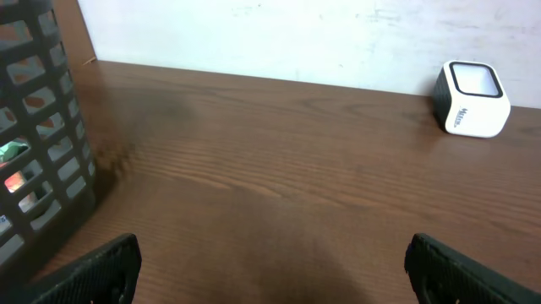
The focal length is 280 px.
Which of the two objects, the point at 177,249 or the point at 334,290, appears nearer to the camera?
the point at 334,290

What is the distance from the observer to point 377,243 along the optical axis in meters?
0.281

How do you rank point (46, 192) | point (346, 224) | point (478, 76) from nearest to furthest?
point (46, 192) → point (346, 224) → point (478, 76)

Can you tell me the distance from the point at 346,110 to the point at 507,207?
0.271 metres

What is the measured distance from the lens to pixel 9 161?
0.620 feet

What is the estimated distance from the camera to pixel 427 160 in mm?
391

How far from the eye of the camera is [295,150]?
40.0 cm

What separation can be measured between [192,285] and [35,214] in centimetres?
14.1

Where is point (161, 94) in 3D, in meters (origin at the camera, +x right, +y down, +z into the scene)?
(-0.215, -0.114, 0.532)

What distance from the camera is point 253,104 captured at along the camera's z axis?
51.0 cm

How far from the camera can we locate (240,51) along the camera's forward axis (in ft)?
1.917

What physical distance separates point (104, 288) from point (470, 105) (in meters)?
0.494

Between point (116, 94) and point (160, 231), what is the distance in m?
0.362

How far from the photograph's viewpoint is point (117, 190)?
0.327 m

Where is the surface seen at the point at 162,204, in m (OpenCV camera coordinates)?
(-0.125, 0.059, 0.312)

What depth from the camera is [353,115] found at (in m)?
0.488

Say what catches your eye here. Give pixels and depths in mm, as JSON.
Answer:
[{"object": "basket wall", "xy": [59, 170], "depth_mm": 241}, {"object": "scanner", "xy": [472, 98], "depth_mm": 411}]

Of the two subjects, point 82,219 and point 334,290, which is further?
point 82,219
